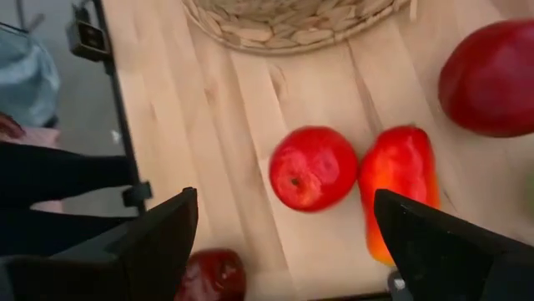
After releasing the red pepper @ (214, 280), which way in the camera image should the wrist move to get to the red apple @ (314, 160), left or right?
Right.
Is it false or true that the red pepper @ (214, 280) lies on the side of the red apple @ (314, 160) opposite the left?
False.
